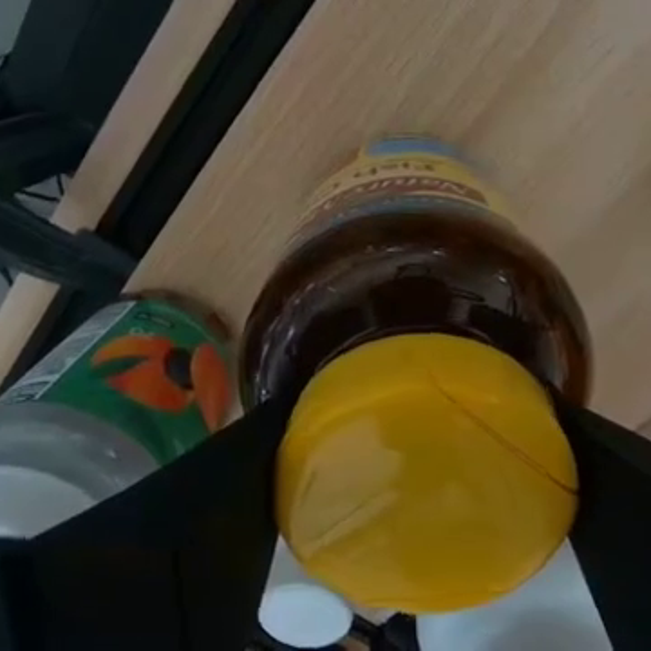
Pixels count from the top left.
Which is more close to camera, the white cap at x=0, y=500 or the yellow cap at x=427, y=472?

yellow cap

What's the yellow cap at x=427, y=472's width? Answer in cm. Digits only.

4.4

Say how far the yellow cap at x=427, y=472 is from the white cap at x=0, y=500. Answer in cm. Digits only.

11.0

